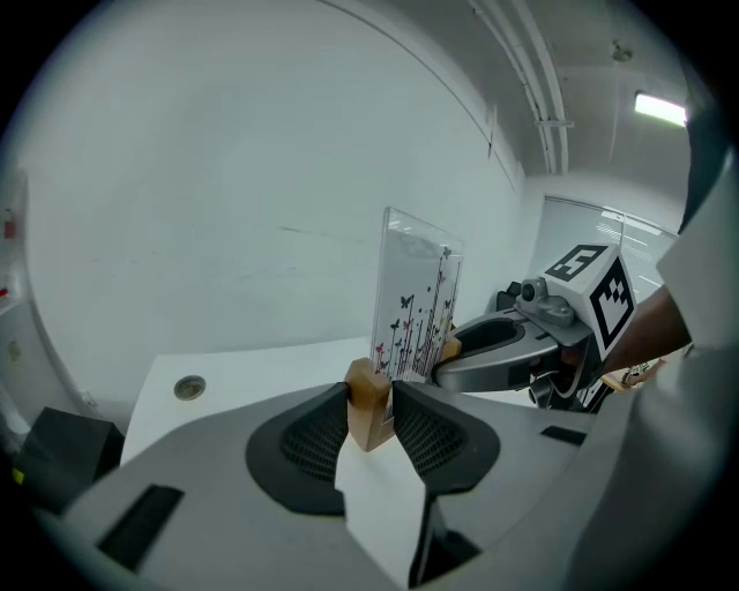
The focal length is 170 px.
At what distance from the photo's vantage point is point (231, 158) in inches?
13.49

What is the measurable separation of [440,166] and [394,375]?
1069mm

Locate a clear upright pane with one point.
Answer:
[416, 304]

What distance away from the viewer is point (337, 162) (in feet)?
1.696

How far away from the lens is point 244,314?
20.62 inches

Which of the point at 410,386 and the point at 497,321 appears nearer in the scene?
the point at 410,386

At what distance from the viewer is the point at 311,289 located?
63.4 cm

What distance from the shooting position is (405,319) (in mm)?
101

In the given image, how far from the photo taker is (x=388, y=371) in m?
0.100

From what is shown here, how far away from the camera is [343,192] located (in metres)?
0.571

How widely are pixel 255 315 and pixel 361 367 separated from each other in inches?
23.63

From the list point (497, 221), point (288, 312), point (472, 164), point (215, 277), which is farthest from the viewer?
point (497, 221)

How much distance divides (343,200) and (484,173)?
120.4cm

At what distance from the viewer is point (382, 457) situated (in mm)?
226

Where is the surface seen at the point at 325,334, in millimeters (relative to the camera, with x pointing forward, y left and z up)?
(735, 195, -163)

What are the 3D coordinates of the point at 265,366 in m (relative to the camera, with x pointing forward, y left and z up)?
(0.355, 0.244, -0.163)

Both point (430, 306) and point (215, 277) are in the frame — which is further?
point (215, 277)

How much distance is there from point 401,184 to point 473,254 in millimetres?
904
